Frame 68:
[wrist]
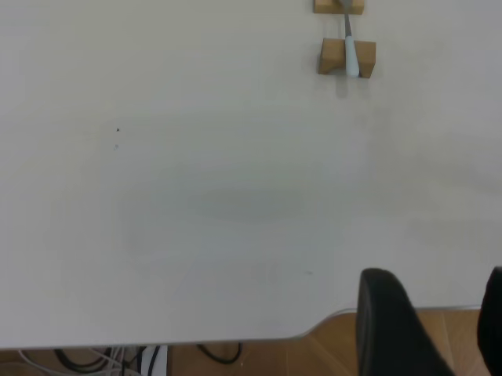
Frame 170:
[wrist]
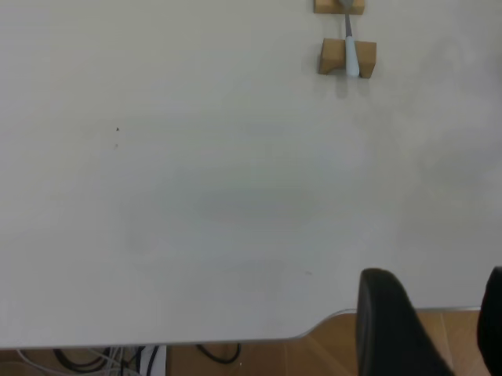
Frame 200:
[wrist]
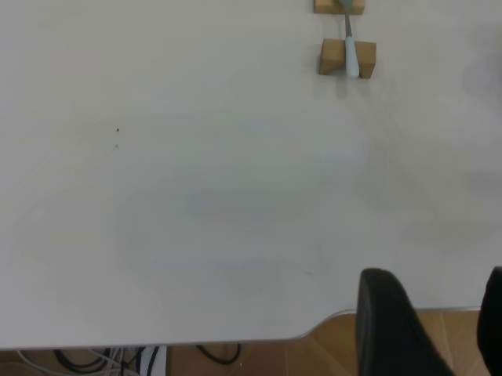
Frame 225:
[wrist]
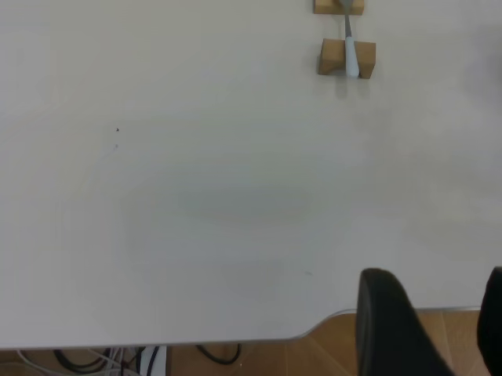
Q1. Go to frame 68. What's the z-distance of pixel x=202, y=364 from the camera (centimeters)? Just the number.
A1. 123.0

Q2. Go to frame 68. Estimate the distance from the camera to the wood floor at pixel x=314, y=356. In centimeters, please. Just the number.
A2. 124.0

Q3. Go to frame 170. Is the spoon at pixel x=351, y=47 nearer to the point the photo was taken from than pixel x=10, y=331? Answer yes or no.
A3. No

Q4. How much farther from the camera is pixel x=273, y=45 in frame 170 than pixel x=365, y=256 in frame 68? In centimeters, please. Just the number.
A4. 11.5

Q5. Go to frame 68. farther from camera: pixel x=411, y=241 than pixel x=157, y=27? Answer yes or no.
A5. No

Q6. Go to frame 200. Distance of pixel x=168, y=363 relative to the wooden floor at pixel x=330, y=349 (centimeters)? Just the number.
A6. 41.2

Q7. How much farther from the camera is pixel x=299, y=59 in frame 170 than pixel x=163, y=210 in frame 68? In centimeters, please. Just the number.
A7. 8.4

